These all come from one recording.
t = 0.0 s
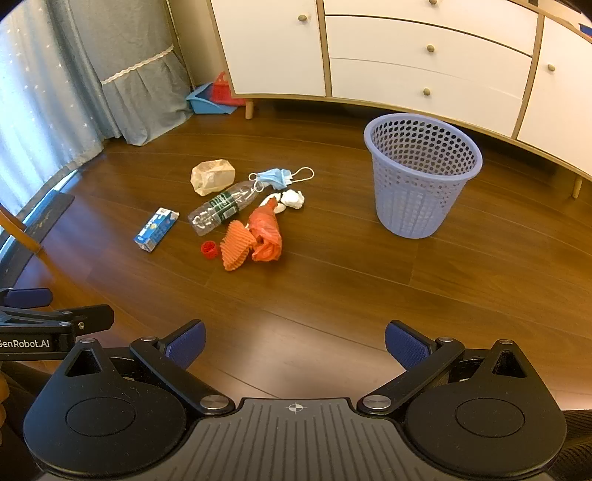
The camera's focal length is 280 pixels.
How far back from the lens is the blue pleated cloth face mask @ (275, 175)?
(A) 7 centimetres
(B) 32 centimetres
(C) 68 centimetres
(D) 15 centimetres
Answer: C
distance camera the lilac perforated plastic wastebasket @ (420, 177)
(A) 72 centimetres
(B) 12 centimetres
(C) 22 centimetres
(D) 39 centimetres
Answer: D
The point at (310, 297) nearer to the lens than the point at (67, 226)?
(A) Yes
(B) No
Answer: A
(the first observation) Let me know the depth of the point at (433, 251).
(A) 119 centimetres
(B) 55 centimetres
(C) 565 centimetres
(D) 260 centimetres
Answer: B
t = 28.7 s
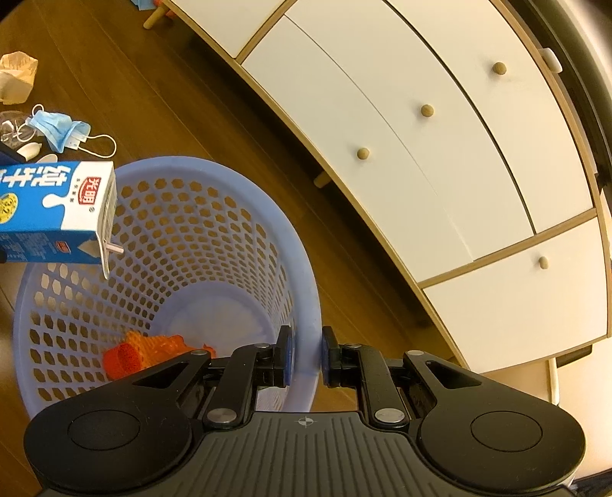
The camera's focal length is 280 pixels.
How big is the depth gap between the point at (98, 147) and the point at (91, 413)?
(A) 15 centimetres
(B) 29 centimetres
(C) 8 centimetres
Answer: B
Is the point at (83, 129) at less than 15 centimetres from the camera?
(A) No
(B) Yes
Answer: A
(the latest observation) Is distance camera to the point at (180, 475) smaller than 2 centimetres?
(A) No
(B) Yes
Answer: A
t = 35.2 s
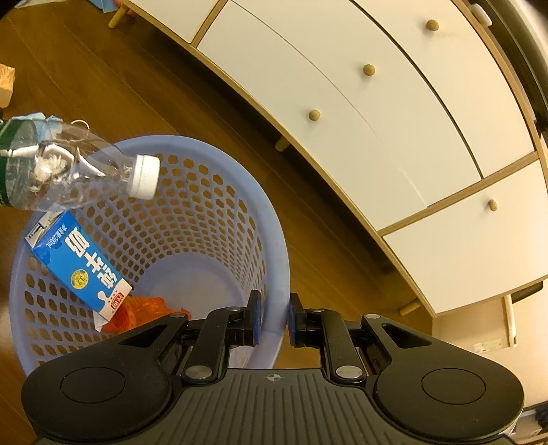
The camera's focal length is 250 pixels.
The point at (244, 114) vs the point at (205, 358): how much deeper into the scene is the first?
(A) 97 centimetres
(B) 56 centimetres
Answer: B
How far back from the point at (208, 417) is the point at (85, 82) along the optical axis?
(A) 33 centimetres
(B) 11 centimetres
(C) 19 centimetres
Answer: A
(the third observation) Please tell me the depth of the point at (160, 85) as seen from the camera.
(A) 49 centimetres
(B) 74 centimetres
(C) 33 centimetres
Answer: A
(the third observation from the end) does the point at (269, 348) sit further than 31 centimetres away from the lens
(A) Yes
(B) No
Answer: A
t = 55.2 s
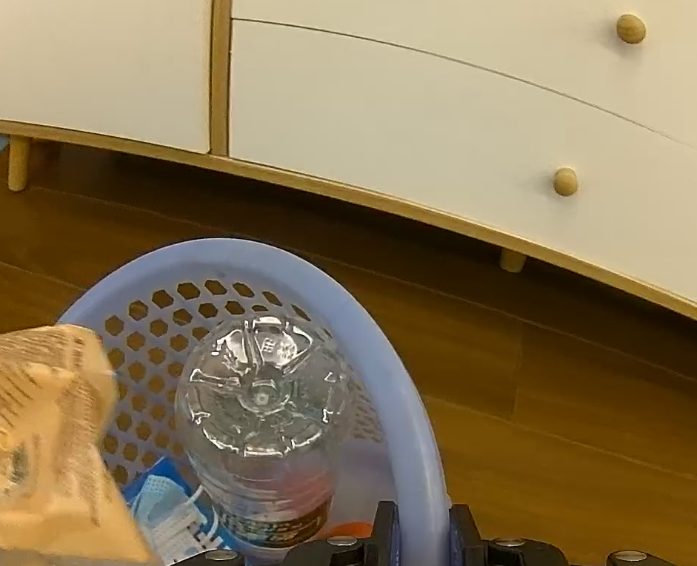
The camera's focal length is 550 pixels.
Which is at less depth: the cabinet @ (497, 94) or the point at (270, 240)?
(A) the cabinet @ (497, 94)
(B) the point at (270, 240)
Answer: A
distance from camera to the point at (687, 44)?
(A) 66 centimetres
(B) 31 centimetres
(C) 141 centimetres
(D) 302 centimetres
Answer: B
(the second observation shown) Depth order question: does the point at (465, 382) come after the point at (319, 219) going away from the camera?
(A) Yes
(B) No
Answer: B
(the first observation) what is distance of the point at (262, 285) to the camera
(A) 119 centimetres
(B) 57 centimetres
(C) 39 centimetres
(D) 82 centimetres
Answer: B
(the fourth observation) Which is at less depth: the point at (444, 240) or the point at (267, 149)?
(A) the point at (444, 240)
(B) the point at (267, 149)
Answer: B
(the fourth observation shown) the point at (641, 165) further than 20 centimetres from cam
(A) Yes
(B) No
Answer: A
